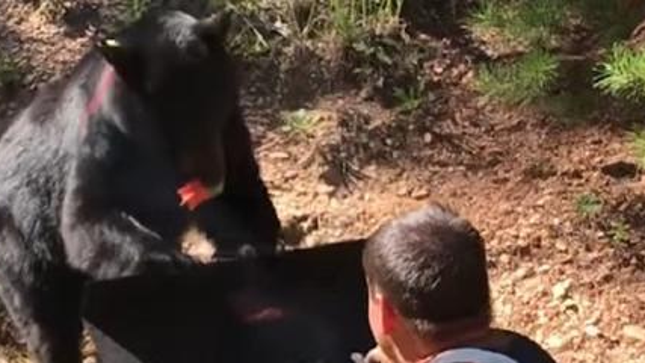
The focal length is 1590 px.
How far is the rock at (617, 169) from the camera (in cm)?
649.2
